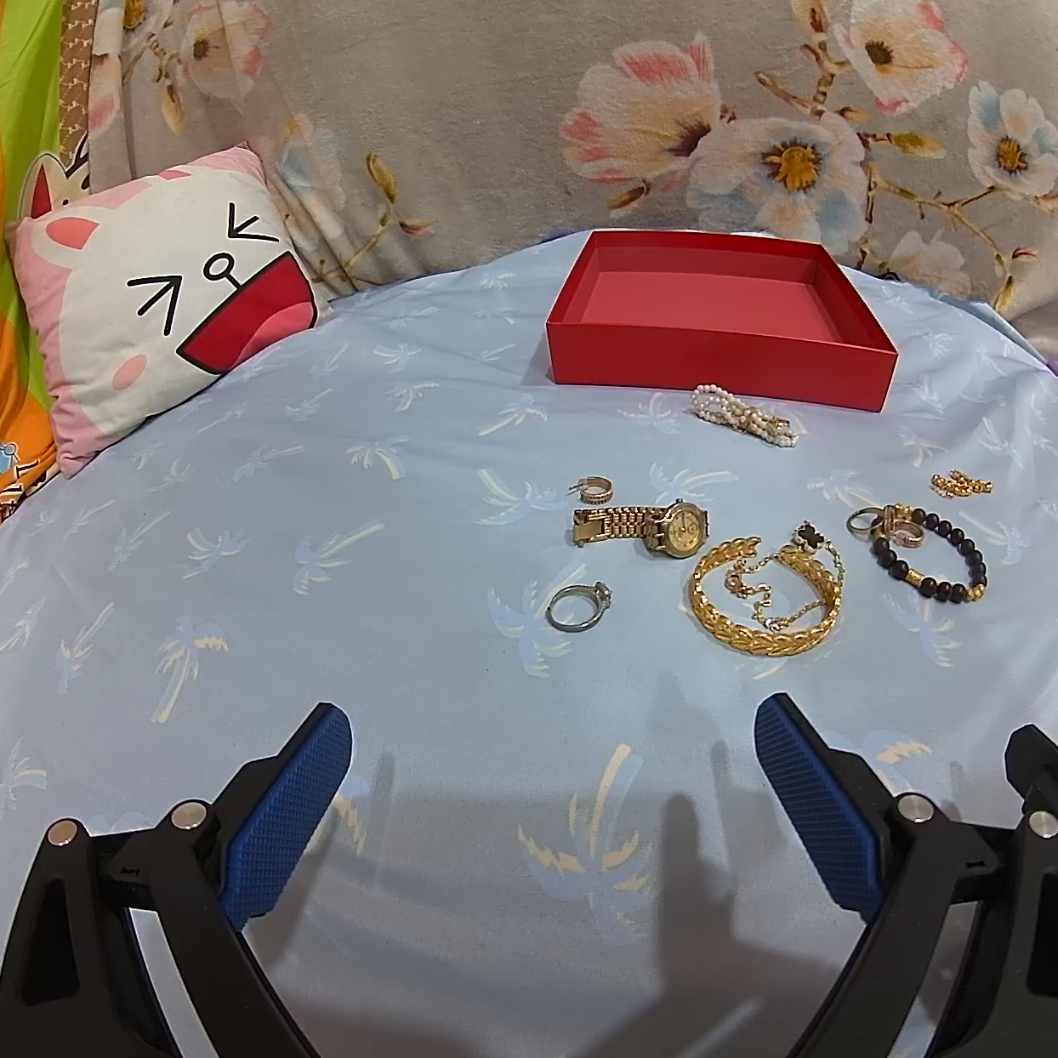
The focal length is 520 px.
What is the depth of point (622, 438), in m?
0.29
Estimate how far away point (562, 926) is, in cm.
10.9
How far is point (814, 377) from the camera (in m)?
0.30
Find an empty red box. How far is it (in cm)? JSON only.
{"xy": [719, 335], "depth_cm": 29.9}
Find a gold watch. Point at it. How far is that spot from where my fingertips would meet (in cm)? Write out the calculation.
Where the fingertips would meet: pixel (547, 688), depth ≈ 13.1 cm
Gold watch: pixel (646, 526), depth ≈ 21.4 cm
Ahead = object depth − fingertip depth = 21.4 − 13.1 = 8.3 cm
Right of the fingertips ≈ 4.1 cm
Down from the fingertips ≈ -4.5 cm
Straight-line distance = √(ahead² + right² + down²) = √(8.3² + 4.1² + (-4.5)²) = 10.3 cm
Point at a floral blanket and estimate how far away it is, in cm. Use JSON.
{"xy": [719, 127], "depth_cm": 40.6}
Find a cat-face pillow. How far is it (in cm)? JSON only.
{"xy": [167, 298], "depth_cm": 37.7}
